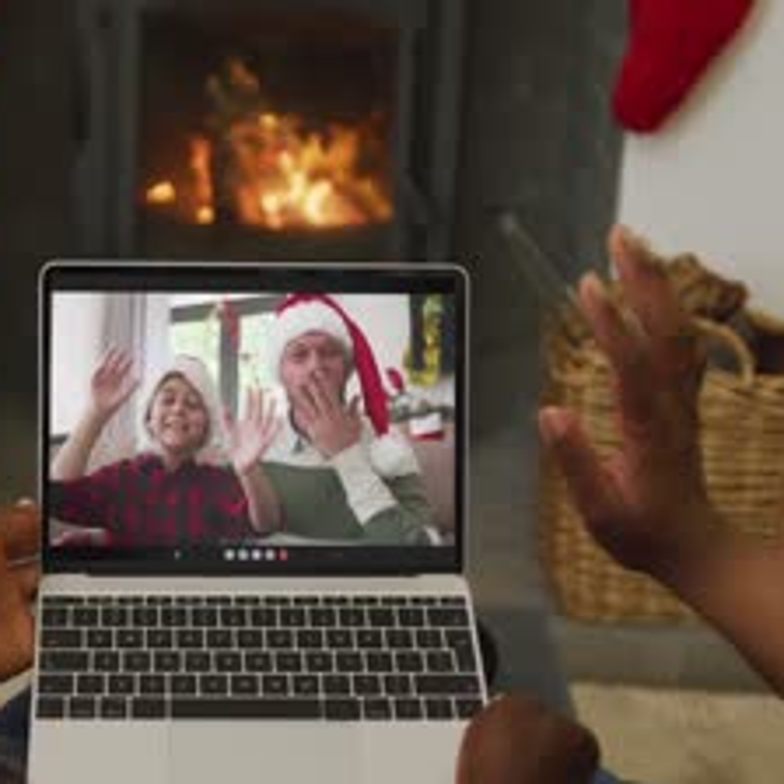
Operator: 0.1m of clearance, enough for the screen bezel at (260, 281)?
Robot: no
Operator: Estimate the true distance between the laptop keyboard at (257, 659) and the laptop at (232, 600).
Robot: approx 0.07m
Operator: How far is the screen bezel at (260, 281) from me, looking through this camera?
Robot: Estimated at 2.01m.
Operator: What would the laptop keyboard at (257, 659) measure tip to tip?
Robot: I'd put the laptop keyboard at (257, 659) at 0.27m.
